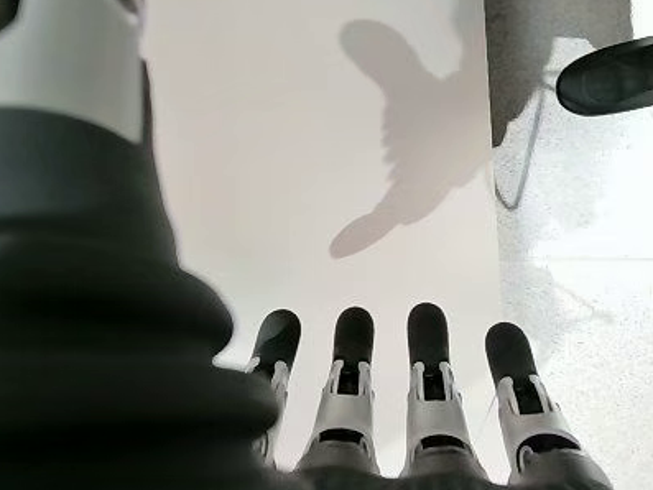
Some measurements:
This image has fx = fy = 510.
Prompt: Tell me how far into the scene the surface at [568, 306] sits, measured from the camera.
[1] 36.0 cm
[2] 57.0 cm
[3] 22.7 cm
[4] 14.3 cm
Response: 2

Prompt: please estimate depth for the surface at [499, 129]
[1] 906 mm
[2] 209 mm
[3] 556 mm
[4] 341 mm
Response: 3

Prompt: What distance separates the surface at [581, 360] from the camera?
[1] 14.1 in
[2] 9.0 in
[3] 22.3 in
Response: 3

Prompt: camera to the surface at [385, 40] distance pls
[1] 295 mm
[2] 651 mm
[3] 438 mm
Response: 1

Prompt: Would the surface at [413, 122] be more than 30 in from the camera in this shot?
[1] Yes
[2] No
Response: 2

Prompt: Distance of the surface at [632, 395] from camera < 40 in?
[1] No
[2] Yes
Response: 2

